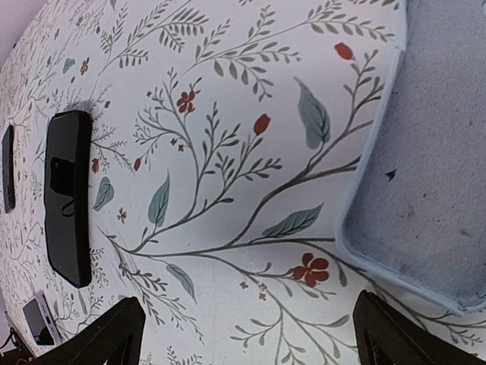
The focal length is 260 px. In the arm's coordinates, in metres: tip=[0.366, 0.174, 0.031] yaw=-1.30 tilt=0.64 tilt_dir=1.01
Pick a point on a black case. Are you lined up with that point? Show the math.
Black case: at (70, 127)
Going straight down, the gripper lands at: (269, 293)
Offset right in the image ≈ -0.162 m
Offset up in the image ≈ 0.101 m
Image right, in the arm's axes = (cos(yaw), sin(yaw)) = (cos(-1.30), sin(-1.30)) = (0.267, -0.964)
Image up, in the arm's axes = (-sin(yaw), cos(yaw)) = (0.964, 0.267)
Move = offset right * image right + offset up * image up = -0.162 * (0.267, -0.964) + 0.101 * (0.964, 0.267) = (0.054, 0.183) m
New position = tip + move = (0.366, 0.174) + (0.054, 0.183) = (0.420, 0.357) m
Length of the move = sqrt(0.054^2 + 0.183^2) = 0.191 m
Lined up (within 0.02 m)? 0.191 >= 0.02, so no
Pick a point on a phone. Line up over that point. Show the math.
Phone: at (44, 331)
Going straight down, the gripper lands at: (269, 293)
Offset right in the image ≈ -0.317 m
Offset up in the image ≈ -0.142 m
Image right, in the arm's axes = (cos(yaw), sin(yaw)) = (cos(-1.30), sin(-1.30)) = (0.267, -0.964)
Image up, in the arm's axes = (-sin(yaw), cos(yaw)) = (0.964, 0.267)
Move = offset right * image right + offset up * image up = -0.317 * (0.267, -0.964) + (-0.142) * (0.964, 0.267) = (-0.222, 0.268) m
New position = tip + move = (0.366, 0.174) + (-0.222, 0.268) = (0.144, 0.442) m
Length of the move = sqrt((-0.222)^2 + 0.268^2) = 0.348 m
Already lined up (within 0.02 m)? 0.348 >= 0.02, so no
